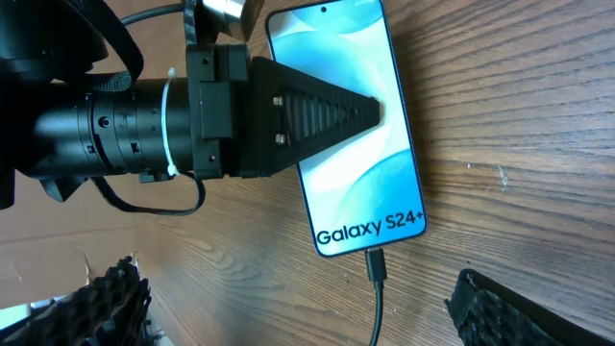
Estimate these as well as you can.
Question: Camera distance of pixel (x=367, y=61), in centimeters? Round it. Answer in JSON.
Answer: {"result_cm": 19}

Question: Distance from camera: which is greater, pixel (x=535, y=283) or pixel (x=437, y=145)? Answer in JSON.
Answer: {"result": "pixel (x=437, y=145)"}

Question: Pixel (x=225, y=23) to pixel (x=382, y=110), how far, in centimeters? Round it. Answer in JSON.
Answer: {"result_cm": 11}

Question: How far does pixel (x=381, y=222) lie from the point of view of this shot, in centimeters? Round it. Answer in JSON.
Answer: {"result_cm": 20}

